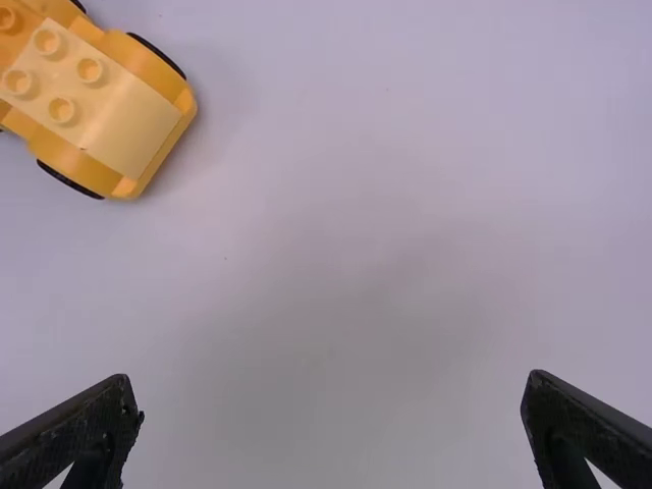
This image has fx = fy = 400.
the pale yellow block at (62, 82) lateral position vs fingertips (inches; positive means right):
-3.5
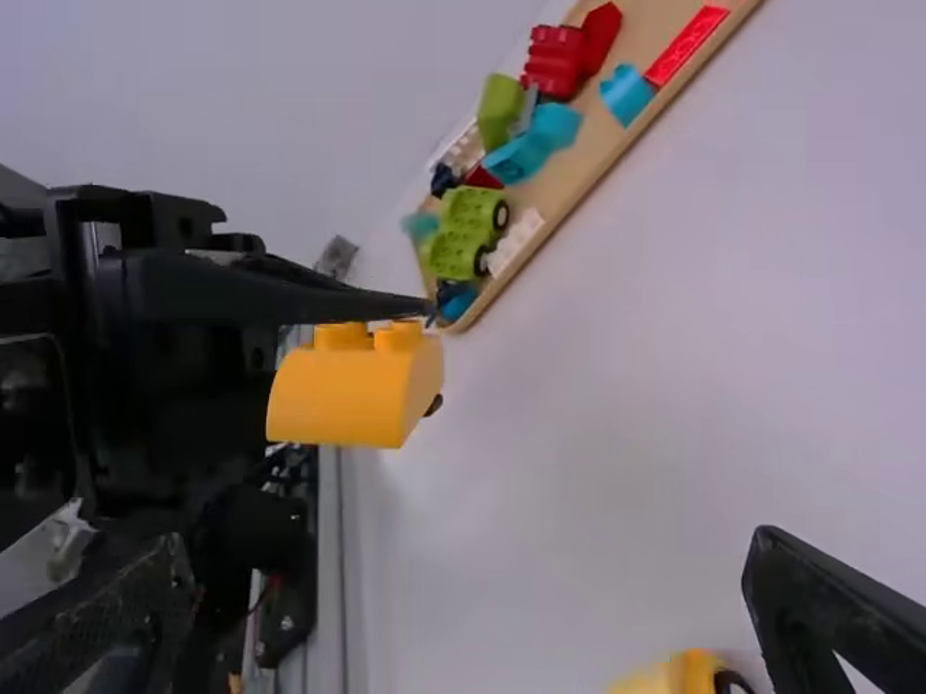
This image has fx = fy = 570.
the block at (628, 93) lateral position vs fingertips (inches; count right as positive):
4.8
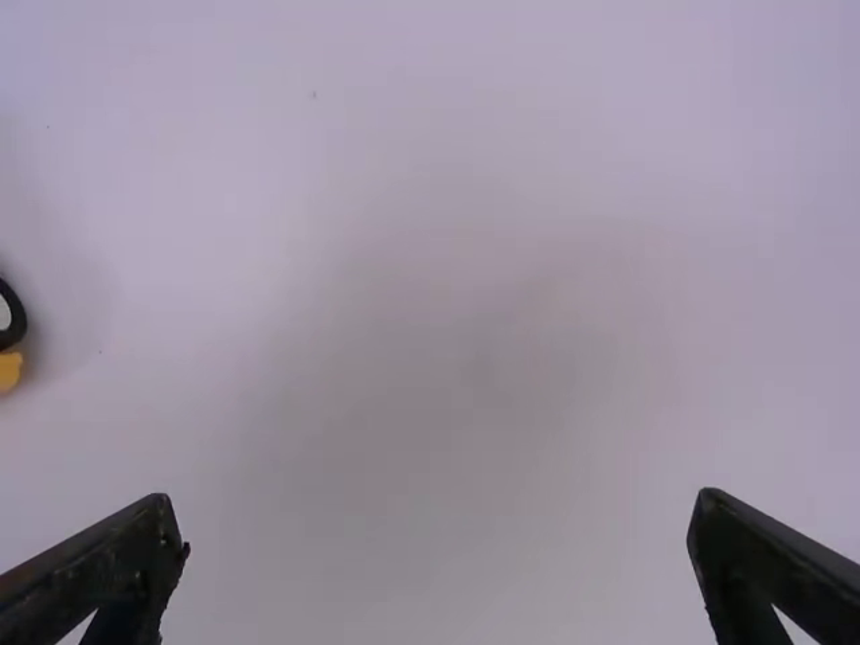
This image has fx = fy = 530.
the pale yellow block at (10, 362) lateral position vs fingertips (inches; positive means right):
-4.7
